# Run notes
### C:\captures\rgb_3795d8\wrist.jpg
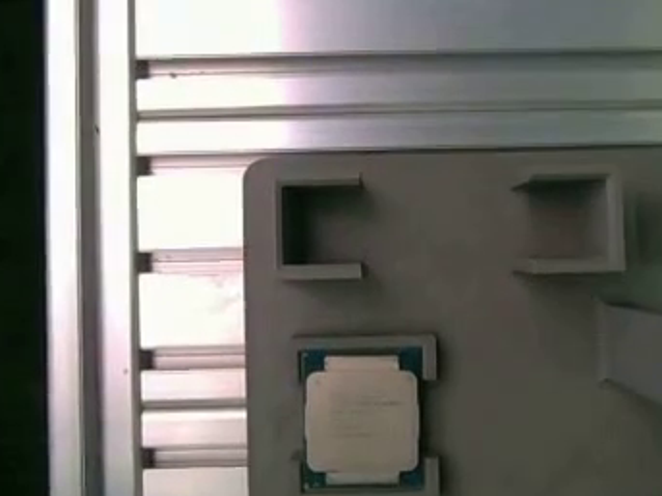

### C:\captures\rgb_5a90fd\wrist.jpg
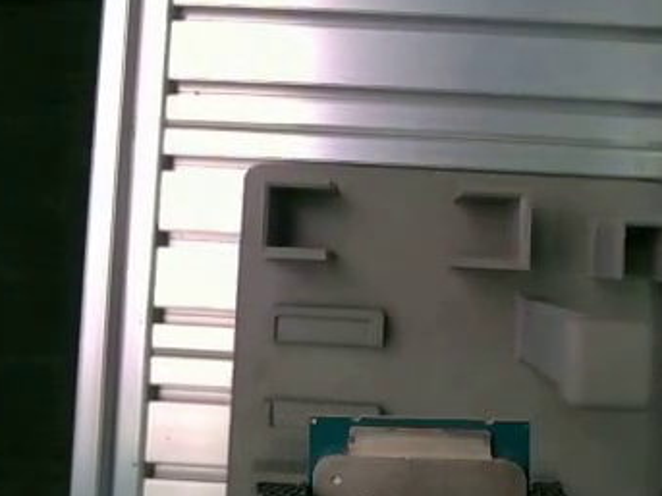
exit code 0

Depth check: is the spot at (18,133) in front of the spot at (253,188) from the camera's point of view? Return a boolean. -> false
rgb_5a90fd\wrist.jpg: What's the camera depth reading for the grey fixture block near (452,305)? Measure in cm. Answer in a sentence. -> The distance between the camera and the grey fixture block near (452,305) comes out to 38.7 centimeters.
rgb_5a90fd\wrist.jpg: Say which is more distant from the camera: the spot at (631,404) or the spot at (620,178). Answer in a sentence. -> Comparing the spot at (631,404) with the spot at (620,178), the object at greater depth is the spot at (620,178).
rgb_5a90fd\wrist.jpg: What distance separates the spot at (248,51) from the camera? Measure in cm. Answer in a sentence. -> The estimated depth of the spot at (248,51) from the camera is 40.2 centimeters.
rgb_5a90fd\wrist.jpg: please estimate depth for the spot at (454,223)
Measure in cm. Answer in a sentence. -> The z-distance from the camera to the spot at (454,223) is 38.7 centimeters.
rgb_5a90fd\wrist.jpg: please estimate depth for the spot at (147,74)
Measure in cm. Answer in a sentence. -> The spot at (147,74) lies at roughly 40.5 centimeters from the camera.
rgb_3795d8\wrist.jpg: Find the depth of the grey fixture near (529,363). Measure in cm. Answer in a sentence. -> Along the camera's viewing axis, the grey fixture near (529,363) is 30.8 centimeters out.
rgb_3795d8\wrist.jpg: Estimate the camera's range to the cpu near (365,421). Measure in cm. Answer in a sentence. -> The z-distance from the camera to the cpu near (365,421) is 29.4 centimeters.
